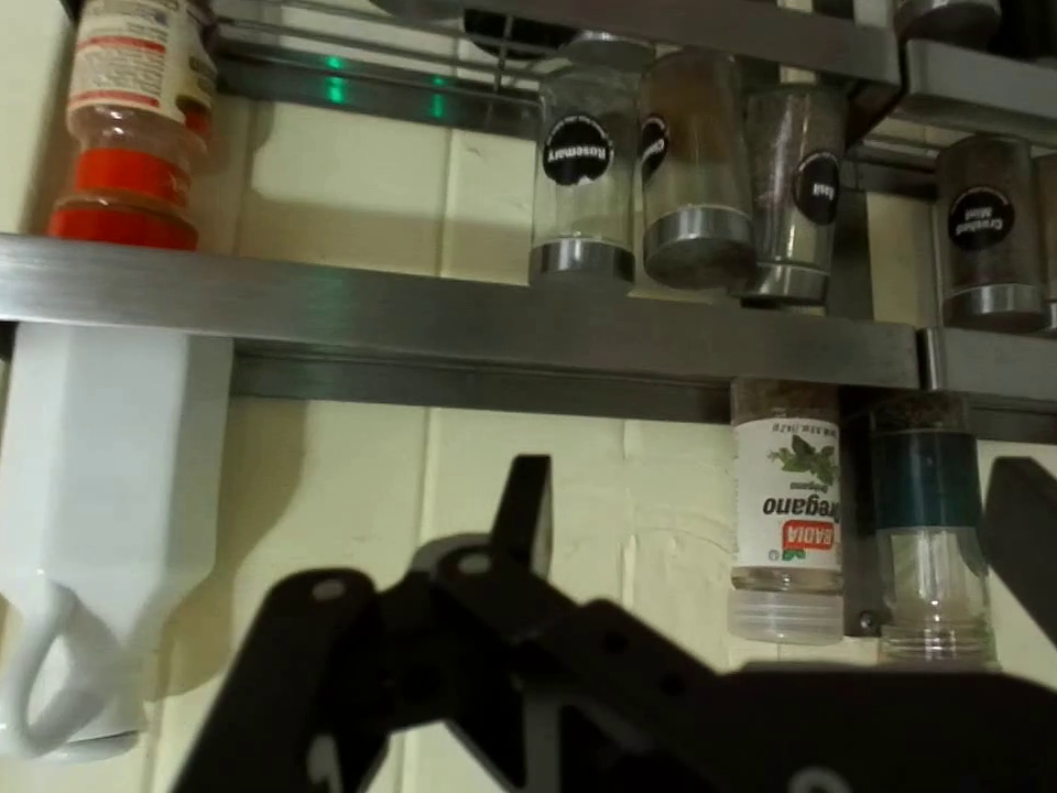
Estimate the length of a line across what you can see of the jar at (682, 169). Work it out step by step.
Actual span ≈ 4.3 cm
Endpoints: (640, 172), (747, 166)
Apparent span = √((747 - 640)² + (172 - 166)²) = 107 px
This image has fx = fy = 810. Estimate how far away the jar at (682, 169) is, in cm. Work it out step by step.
Depth = focal length · actual span / apparent span = 810 · 4.3 / 107 = 32.6 cm
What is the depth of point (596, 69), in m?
0.339
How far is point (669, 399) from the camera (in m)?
0.359
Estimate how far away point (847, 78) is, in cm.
32.9
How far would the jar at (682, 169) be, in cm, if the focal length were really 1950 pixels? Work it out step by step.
Depth = focal length · actual span / apparent span = 1950 · 4.3 / 107 = 78.4 cm
